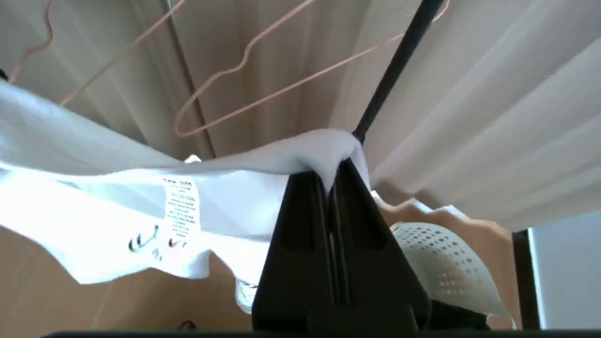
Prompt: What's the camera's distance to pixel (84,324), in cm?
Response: Around 109.6 cm.

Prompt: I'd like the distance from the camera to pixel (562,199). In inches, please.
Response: Close to 42.4 in.

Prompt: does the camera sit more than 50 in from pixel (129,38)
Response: No

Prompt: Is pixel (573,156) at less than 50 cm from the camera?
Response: No

